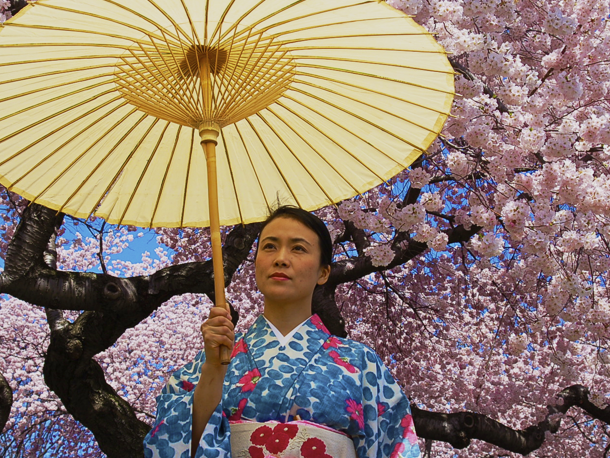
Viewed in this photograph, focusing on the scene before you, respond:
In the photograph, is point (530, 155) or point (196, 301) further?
point (196, 301)

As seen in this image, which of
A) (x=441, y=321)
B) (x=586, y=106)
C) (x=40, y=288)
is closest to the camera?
(x=40, y=288)

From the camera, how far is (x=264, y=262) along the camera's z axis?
2424mm

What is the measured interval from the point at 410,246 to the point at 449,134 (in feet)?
4.49

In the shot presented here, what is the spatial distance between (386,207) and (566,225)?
1.51m

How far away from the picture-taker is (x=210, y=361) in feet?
6.47

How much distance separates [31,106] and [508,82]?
3448mm

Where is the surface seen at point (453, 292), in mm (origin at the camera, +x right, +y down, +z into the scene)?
(1974, 844, 8640)

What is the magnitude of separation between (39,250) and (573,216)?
413 cm

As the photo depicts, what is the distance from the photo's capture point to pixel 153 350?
1240 centimetres

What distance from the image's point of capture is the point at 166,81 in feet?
7.98

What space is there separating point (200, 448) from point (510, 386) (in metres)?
9.71

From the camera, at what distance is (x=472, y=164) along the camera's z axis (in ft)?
17.0

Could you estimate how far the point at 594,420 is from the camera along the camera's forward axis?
476 inches

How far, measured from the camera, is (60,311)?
597cm

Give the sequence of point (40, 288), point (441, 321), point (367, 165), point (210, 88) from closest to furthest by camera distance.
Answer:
1. point (210, 88)
2. point (367, 165)
3. point (40, 288)
4. point (441, 321)

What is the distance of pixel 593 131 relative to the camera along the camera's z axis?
478cm

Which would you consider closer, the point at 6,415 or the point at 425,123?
the point at 425,123

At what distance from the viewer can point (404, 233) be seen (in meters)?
6.02

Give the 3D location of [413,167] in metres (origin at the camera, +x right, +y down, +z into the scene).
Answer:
(0.99, -0.56, 5.97)

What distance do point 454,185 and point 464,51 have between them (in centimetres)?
338

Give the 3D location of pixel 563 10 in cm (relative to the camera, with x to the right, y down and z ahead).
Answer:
(229, -193, 575)

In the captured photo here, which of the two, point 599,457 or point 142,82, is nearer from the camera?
point 142,82
